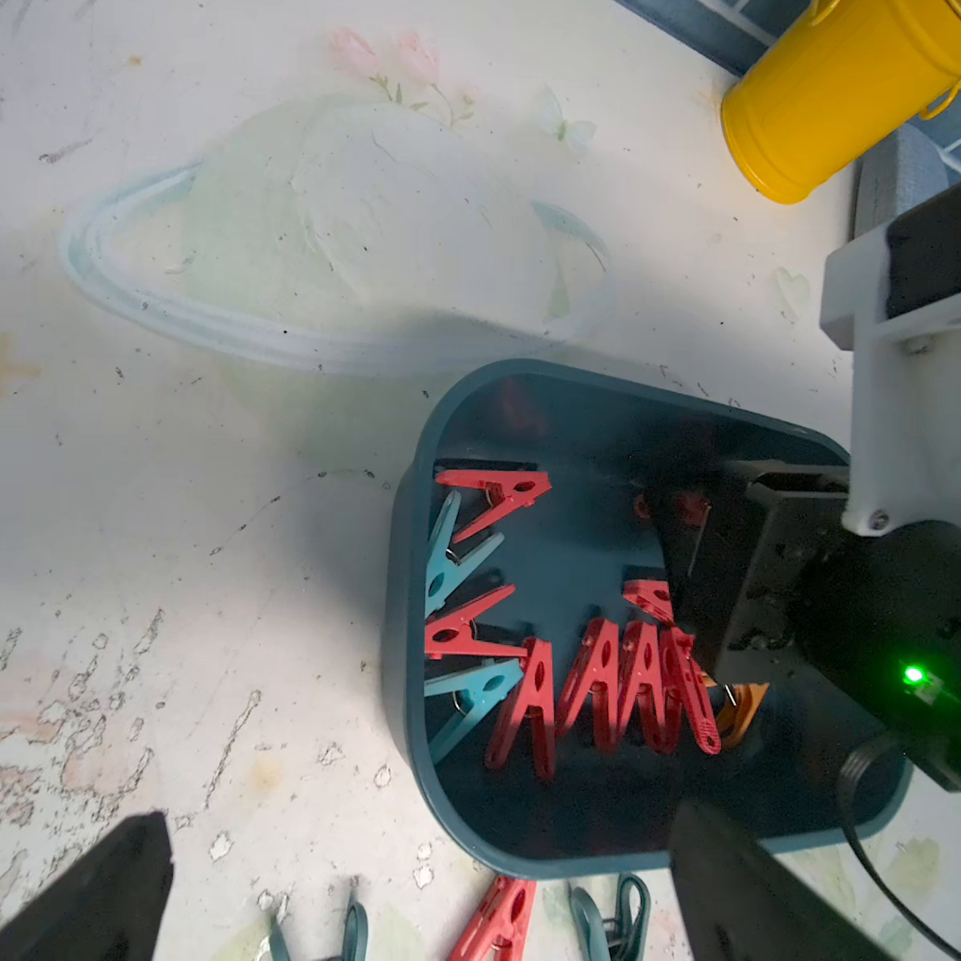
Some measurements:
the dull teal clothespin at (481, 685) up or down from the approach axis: down
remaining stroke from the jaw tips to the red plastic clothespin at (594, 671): 0.12 m
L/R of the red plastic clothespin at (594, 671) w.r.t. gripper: right
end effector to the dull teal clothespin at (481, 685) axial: 0.11 m
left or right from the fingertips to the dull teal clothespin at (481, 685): right
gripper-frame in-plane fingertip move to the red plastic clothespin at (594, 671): right: 0.08 m, down: 0.08 m
